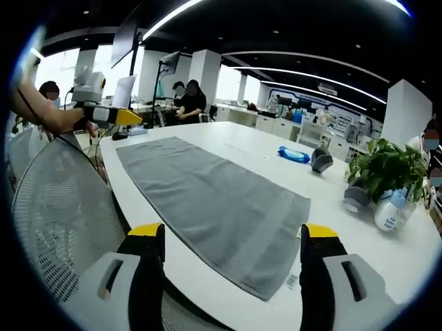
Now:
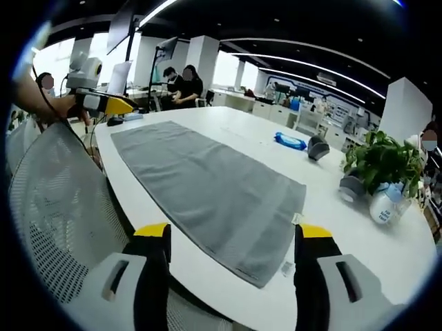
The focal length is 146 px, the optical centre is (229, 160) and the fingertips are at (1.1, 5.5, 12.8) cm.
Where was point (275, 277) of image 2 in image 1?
[280, 290]
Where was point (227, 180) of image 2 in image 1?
[231, 196]
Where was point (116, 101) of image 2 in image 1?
[125, 112]
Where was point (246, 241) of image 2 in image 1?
[251, 255]
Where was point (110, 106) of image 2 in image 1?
[120, 117]
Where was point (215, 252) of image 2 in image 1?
[220, 266]
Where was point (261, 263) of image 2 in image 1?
[266, 277]
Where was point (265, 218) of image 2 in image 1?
[270, 233]
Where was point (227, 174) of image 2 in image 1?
[231, 190]
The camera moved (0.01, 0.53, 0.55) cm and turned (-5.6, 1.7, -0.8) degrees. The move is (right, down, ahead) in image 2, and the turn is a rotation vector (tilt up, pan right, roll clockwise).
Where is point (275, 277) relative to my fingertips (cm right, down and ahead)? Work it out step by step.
Match in image 1: (280, 290)
Lens distortion: too large to triangulate
Depth ≈ 16.6 cm
Right of the camera ≈ 7.2 cm
Down from the camera ≈ 18.6 cm
Offset = (right, down, depth) − fingertips = (7.2, 18.6, 16.6) − (1.1, 5.5, 12.8) = (6.1, 13.1, 3.8) cm
Between the fingers? no
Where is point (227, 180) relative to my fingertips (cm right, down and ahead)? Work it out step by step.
Match in image 1: (231, 196)
Lens distortion: small
Without the rotation = (231, 196) rotated by (5.6, -1.7, 0.8) degrees = (226, 181)
Shift in x = 226 − 227 = -1 px, too small to triangulate
Depth ≈ 37.1 cm
Right of the camera = (x − centre x) × depth ÷ focal length = (227 − 229) × 37.1 ÷ 146 = -0.5 cm
Down from the camera = (y − centre y) × depth ÷ focal length = (180 − 160) × 37.1 ÷ 146 = 5.1 cm
Offset = (right, down, depth) − fingertips = (-0.5, 5.1, 37.1) − (1.1, 5.5, 12.8) = (-1.6, -0.4, 24.3) cm
Between the fingers? no
